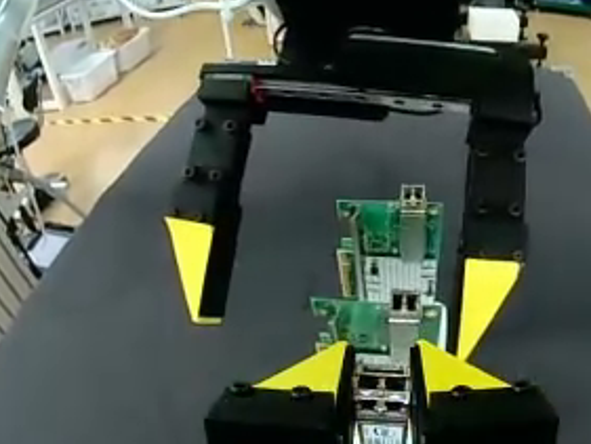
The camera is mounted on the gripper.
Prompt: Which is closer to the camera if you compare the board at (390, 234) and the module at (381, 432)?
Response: For the board at (390, 234) versus the module at (381, 432), closer to the camera is the module.

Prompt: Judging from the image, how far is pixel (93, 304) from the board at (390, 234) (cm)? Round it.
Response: The 3D distance between pixel (93, 304) and the board at (390, 234) comes to 34cm.

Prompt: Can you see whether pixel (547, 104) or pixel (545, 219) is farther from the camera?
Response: Between pixel (545, 219) and pixel (547, 104), the one that lies farther from the camera is pixel (547, 104).

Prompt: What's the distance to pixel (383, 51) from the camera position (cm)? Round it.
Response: Measured from the camera, pixel (383, 51) is 16cm away.

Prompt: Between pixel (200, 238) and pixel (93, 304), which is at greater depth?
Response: Of pixel (200, 238) and pixel (93, 304), the one farther from the camera is pixel (93, 304).

